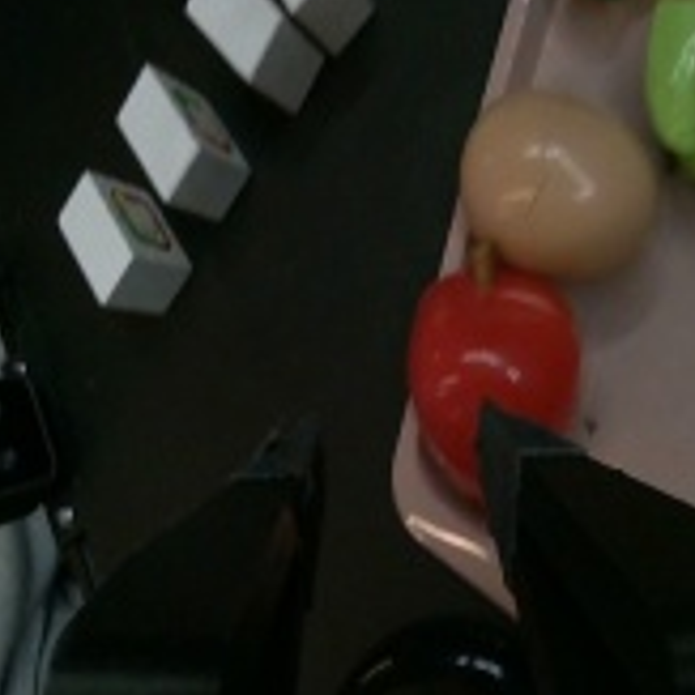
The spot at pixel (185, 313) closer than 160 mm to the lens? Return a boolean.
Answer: false
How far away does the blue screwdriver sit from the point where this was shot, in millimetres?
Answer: I can't see the blue screwdriver here.
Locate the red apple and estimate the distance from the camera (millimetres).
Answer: (492, 356), 196 mm
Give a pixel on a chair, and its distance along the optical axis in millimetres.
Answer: This image doesn't seem to have a chair in it.
